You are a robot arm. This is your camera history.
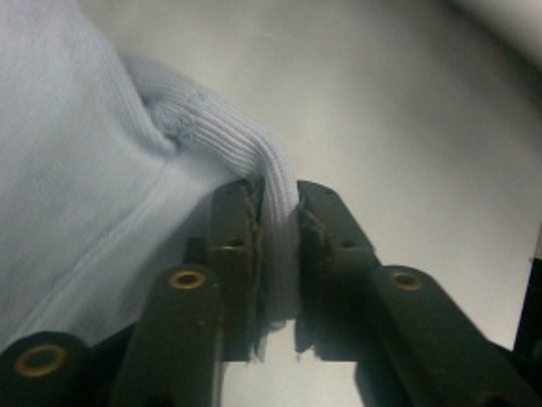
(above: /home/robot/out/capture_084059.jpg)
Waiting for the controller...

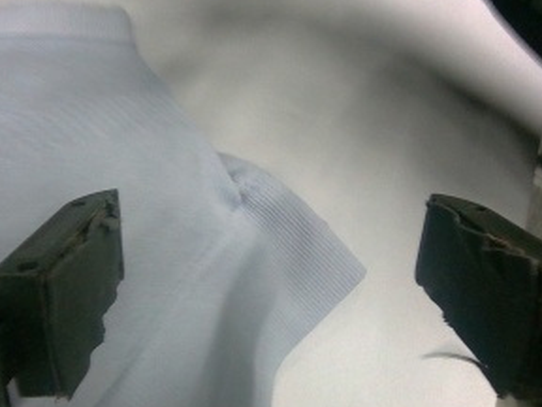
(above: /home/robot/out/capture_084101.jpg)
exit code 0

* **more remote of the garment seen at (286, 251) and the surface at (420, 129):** surface at (420, 129)
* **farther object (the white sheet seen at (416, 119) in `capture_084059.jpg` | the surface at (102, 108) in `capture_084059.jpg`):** white sheet seen at (416, 119) in `capture_084059.jpg`
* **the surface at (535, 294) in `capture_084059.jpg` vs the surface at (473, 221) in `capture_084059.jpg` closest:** surface at (473, 221) in `capture_084059.jpg`
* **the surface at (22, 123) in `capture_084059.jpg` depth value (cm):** 11.4
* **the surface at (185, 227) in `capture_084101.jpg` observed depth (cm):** 15.7
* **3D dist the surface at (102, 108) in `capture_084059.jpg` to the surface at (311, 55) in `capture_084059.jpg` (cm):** 8.8
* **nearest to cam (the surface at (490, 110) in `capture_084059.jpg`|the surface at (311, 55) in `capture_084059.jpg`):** surface at (311, 55) in `capture_084059.jpg`
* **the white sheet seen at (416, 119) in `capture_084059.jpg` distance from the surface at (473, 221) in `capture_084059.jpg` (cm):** 4.8
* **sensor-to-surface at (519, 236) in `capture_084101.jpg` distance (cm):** 8.3
